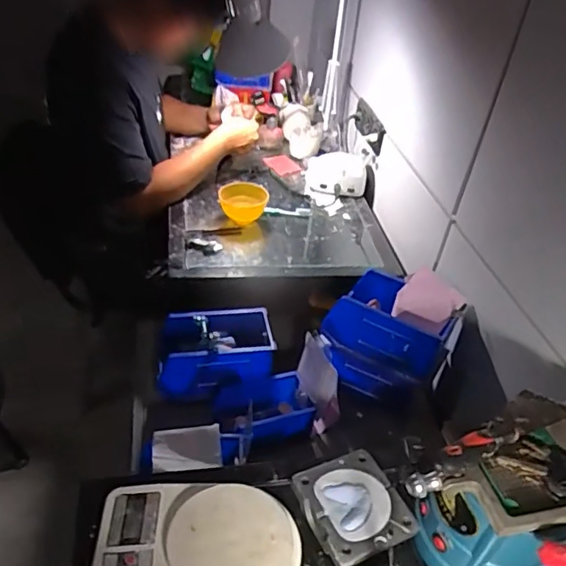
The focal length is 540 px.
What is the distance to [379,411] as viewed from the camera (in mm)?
1042

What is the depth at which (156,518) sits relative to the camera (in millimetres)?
619

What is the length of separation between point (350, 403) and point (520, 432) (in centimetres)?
48.6

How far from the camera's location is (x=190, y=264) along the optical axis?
3.725 feet

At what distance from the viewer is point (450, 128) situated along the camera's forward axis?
64.13 inches

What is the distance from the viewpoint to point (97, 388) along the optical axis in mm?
1802

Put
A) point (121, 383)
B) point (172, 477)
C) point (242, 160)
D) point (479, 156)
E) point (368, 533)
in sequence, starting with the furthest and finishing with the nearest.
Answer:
point (121, 383)
point (242, 160)
point (479, 156)
point (172, 477)
point (368, 533)

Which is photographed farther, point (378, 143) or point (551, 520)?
point (378, 143)

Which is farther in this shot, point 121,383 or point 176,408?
point 121,383

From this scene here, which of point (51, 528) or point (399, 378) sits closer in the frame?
point (399, 378)

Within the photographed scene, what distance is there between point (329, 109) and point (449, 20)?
1.171ft

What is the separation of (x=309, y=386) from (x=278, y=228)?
418 millimetres

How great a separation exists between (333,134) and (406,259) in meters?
0.41

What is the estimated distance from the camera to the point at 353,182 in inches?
55.12

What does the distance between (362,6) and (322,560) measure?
122.7 centimetres

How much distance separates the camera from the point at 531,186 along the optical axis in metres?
0.99

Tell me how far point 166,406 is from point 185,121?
81.2 centimetres

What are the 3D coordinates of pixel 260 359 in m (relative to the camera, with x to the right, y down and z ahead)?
(-0.042, 0.143, 0.996)

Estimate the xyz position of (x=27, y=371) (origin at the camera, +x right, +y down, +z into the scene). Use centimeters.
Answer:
(-87.2, 30.5, 183.3)

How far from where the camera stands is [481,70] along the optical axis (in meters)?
1.48

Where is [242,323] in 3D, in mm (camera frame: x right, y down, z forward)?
(-81, 81, 1068)

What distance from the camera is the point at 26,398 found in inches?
73.34

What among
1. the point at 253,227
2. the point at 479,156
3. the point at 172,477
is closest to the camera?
the point at 172,477
